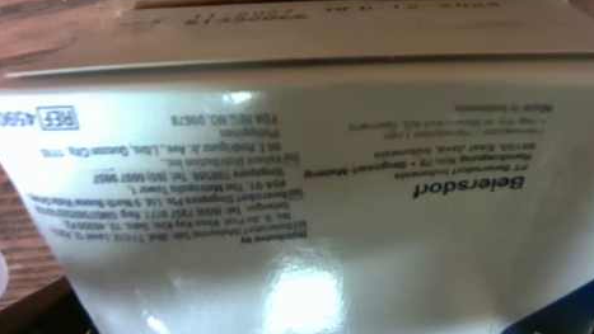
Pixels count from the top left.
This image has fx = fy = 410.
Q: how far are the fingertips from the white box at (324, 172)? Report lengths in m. 0.05
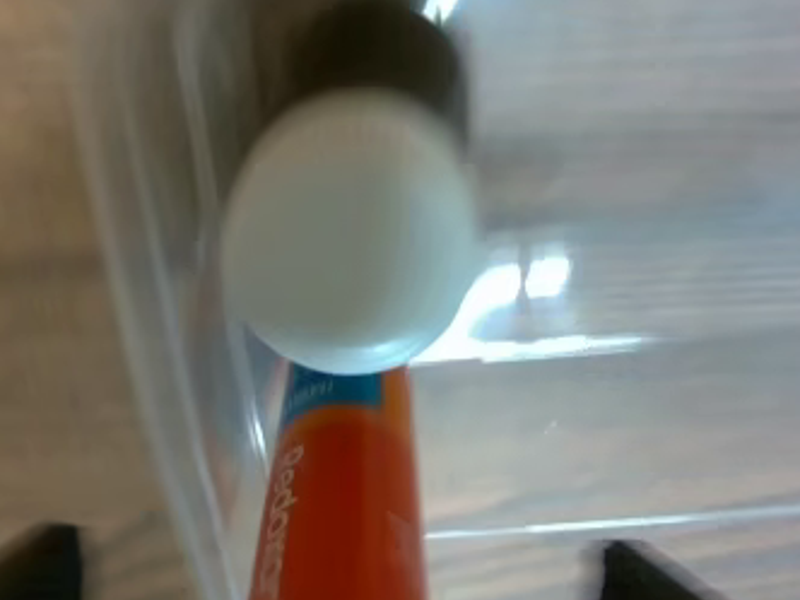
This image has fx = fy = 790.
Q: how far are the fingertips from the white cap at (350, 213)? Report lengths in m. 0.04
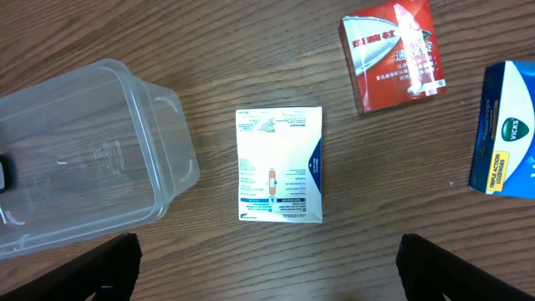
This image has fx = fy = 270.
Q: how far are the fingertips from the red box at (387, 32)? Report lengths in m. 0.22
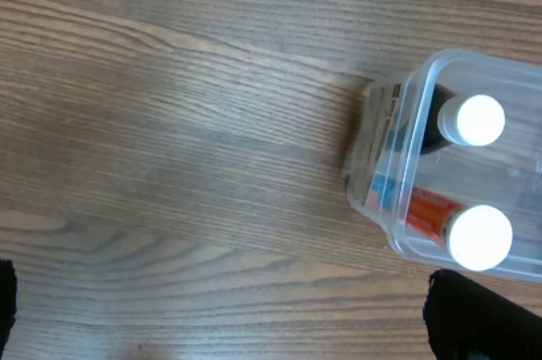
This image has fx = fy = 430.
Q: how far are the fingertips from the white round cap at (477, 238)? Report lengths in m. 0.18
